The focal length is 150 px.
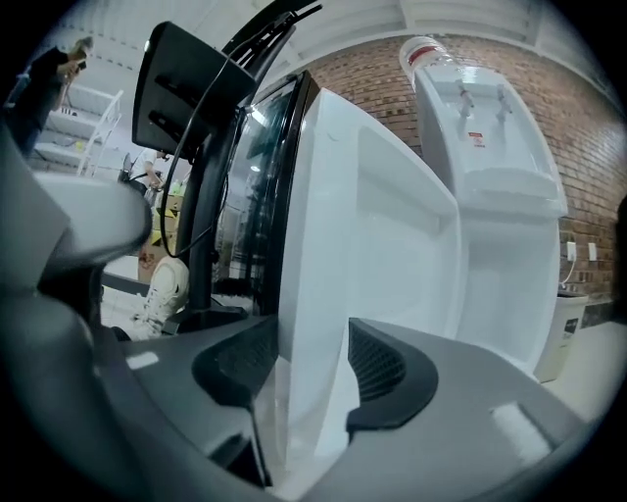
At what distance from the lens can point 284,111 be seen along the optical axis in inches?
15.07

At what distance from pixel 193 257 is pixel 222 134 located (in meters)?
0.292

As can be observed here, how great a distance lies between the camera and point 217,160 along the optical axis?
0.268m

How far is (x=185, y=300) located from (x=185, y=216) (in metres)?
0.266

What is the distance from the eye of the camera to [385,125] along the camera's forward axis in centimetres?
59.7

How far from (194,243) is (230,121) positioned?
0.996 ft

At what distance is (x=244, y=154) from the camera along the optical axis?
0.360 meters

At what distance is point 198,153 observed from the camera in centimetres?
36.2

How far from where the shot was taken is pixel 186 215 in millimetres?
366

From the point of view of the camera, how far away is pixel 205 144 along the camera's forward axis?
1.131 ft

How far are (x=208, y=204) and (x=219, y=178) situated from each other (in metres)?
0.063

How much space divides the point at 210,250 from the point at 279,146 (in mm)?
331

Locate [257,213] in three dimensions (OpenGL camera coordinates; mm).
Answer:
(-148, 91, -364)

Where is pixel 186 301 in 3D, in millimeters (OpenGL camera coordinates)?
(-283, -118, -258)

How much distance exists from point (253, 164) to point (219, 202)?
0.180 meters

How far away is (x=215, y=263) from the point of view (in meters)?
0.285

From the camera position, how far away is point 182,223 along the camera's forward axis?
1.202 ft

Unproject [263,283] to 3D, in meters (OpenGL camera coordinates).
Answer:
(-0.120, -0.083, -0.331)
